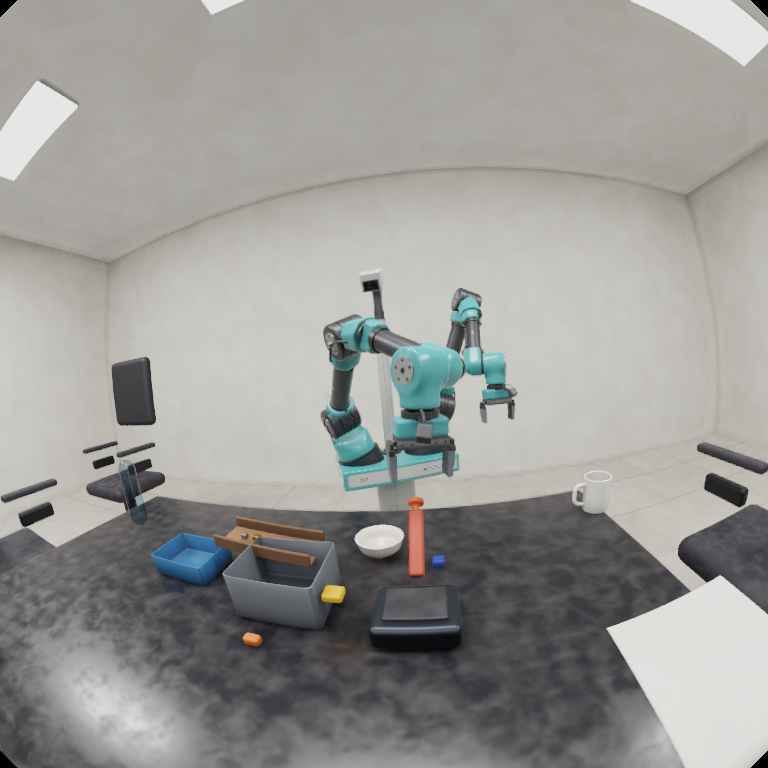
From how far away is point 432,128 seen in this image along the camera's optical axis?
7.178 feet

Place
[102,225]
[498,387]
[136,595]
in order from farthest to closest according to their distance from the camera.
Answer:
[102,225] > [498,387] > [136,595]

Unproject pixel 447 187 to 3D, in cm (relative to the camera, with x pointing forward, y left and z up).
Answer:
(288.8, -66.8, 206.9)

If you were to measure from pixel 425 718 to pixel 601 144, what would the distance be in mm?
3988

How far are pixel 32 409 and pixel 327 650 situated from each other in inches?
180.87

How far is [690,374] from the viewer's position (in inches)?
104.43

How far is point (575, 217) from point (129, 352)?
19.328ft

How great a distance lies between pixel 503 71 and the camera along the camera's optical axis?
4.613ft

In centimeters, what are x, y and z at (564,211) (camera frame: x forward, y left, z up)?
(274.8, -196.6, 187.9)

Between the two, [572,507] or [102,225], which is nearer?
[572,507]

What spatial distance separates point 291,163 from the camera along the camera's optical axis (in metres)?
2.540

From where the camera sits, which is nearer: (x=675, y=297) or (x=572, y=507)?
(x=572, y=507)

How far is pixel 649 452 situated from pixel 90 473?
718.8cm

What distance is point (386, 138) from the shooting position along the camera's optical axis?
2324 millimetres

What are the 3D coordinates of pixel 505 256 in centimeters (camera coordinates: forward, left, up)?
(287.6, -121.7, 127.7)

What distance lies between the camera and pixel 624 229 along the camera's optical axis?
2.659 metres

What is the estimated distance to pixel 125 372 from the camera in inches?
75.41

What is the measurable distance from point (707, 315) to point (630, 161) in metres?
2.180

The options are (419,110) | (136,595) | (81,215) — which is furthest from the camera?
(81,215)

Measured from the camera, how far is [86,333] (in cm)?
314.6

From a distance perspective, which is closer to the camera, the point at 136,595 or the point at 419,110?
the point at 136,595

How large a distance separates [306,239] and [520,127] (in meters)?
2.445

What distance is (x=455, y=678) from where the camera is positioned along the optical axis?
0.296 meters
